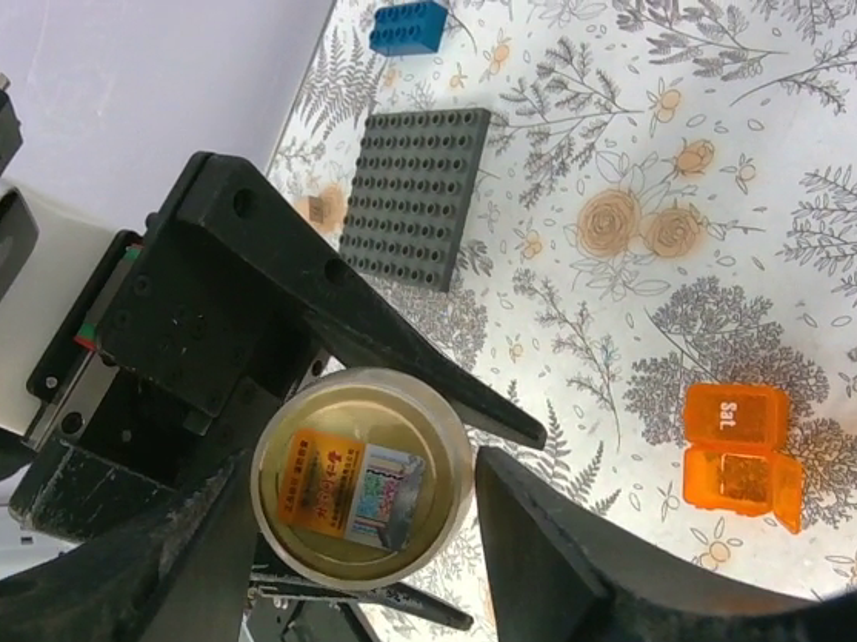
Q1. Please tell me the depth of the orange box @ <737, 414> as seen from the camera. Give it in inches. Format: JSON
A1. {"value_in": 12}

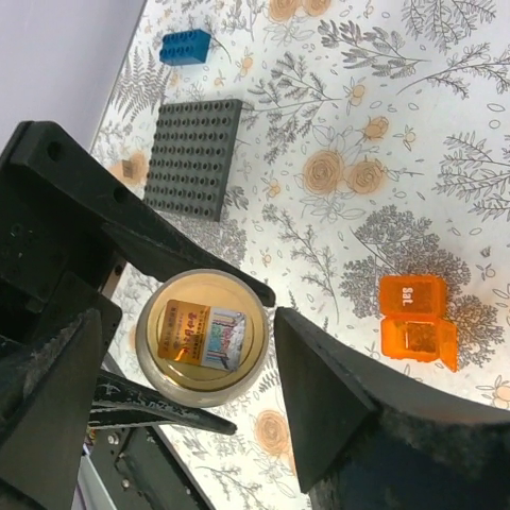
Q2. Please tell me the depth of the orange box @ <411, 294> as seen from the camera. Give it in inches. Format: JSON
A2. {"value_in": 12}

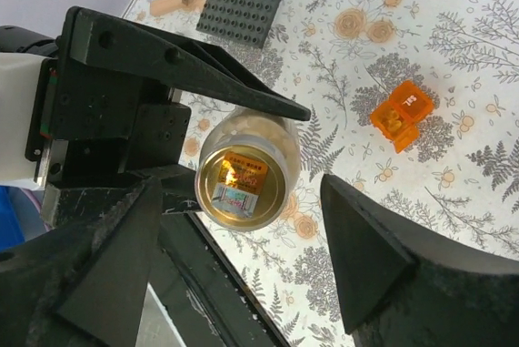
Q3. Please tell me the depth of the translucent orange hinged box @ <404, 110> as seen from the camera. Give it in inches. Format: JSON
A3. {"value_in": 16}

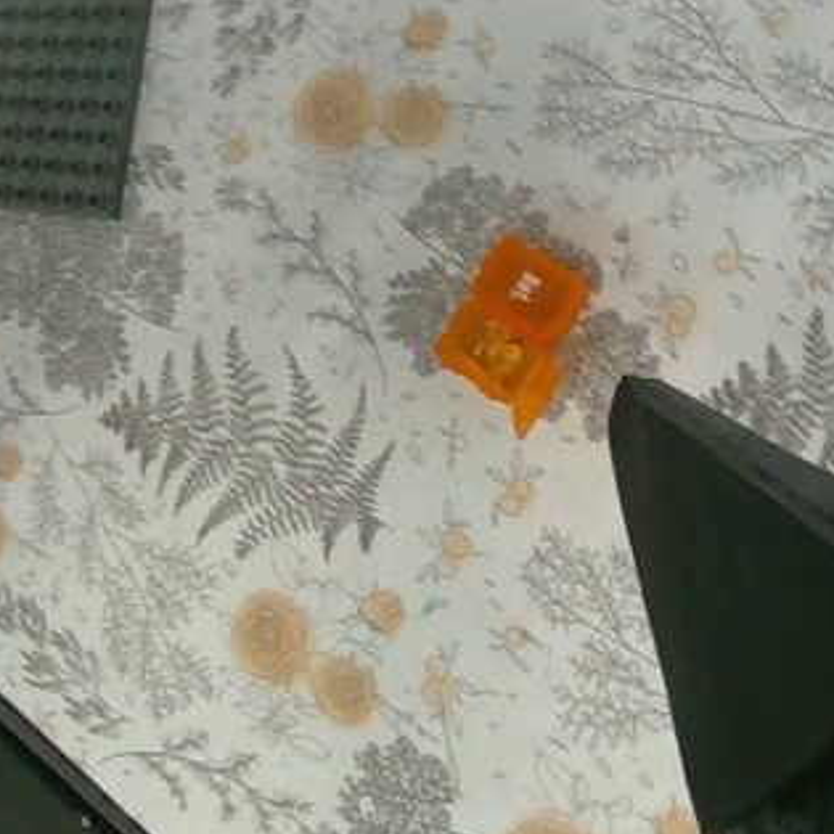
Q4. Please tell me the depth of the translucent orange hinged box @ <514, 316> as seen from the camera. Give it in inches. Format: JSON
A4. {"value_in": 18}

